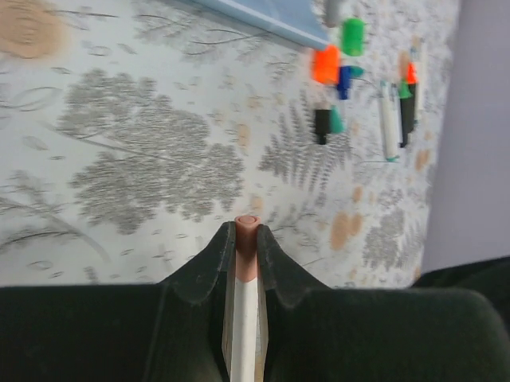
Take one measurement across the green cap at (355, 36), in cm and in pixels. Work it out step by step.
True size ≈ 2.3 cm
Edge pixels: (342, 36), (364, 37)
Apparent size = √((364 - 342)² + (37 - 36)²) = 22 px
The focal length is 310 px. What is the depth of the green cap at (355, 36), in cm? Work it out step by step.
Distance from the camera = focal length × true size / apparent size = 310 × 2.3 / 22 = 32.4 cm
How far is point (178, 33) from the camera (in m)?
0.189
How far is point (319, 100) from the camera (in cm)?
30.3
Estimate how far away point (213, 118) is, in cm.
21.6
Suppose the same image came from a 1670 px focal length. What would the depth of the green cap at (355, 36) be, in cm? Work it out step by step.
Distance from the camera = focal length × true size / apparent size = 1670 × 2.3 / 22 = 174.6 cm
